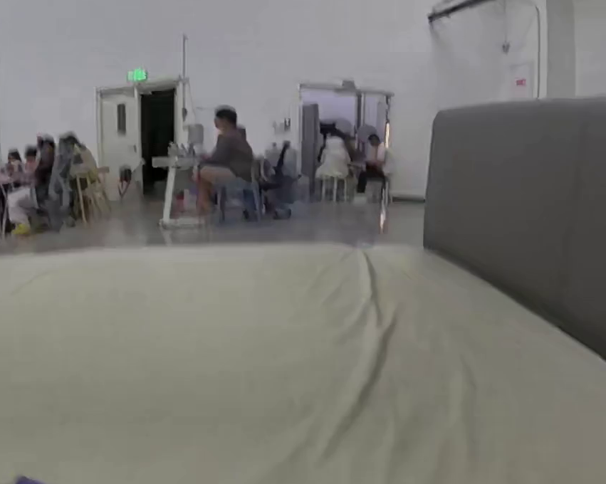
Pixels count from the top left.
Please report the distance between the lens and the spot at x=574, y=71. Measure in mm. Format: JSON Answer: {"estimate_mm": 6233}
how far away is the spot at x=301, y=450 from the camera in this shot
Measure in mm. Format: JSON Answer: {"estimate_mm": 397}
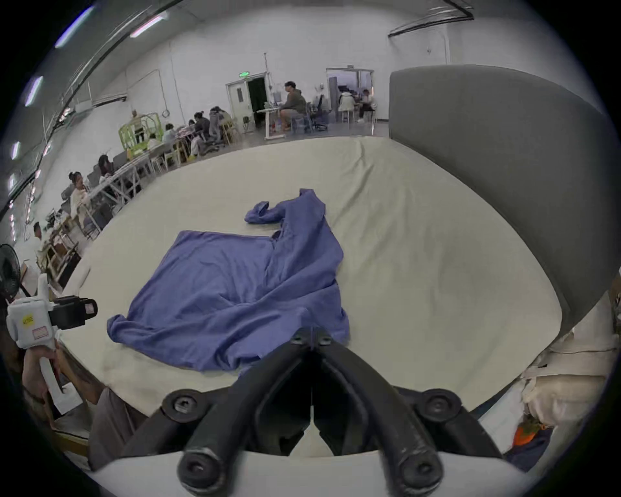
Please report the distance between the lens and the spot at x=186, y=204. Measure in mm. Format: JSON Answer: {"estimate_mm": 595}
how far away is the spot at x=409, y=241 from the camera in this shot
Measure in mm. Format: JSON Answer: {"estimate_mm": 349}
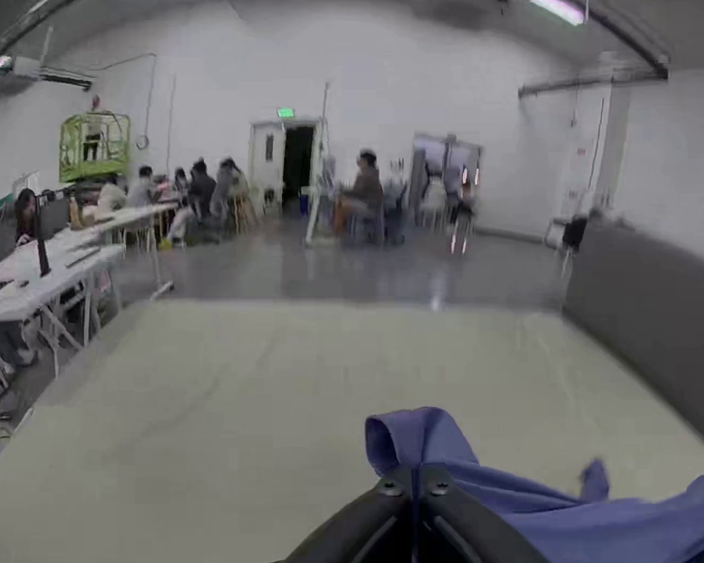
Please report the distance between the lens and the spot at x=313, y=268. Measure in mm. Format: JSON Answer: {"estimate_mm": 3376}
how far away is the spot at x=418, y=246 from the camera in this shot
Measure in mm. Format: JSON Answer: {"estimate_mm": 4906}
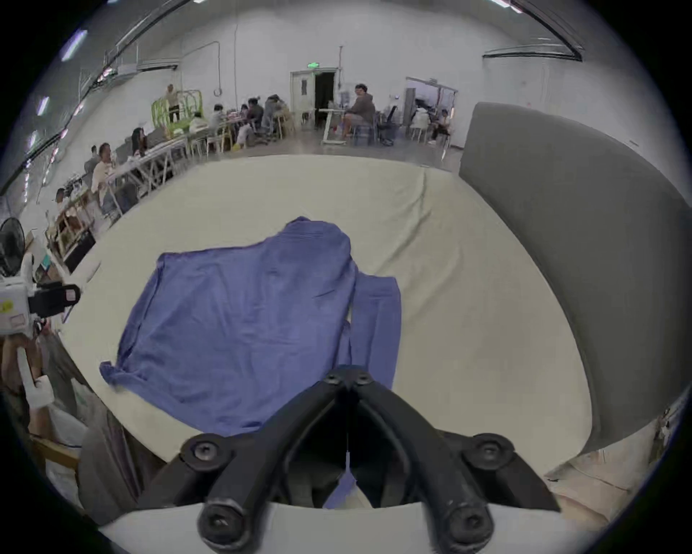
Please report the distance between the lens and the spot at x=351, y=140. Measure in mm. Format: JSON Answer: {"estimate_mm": 3850}
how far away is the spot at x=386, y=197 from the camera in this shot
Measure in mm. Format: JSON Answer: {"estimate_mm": 695}
